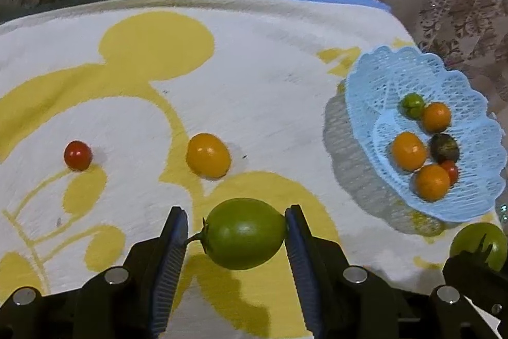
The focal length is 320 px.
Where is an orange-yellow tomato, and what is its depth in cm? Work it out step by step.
Pixel: (208, 155)
Edges: (186, 150), (231, 162)
Size in the image = √((231 - 186)² + (162 - 150)²) = 47 px
Real size ≈ 4.2 cm
Depth = focal length · real size / size in the image = 320 · 4.2 / 47 = 28.6 cm
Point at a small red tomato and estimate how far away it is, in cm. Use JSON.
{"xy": [77, 155], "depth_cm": 27.9}
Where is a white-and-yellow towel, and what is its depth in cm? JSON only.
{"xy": [22, 113], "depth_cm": 31.0}
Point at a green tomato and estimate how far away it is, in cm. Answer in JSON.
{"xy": [245, 232], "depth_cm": 10.8}
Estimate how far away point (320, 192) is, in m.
0.293
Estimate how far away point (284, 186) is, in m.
0.297
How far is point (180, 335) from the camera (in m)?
0.219
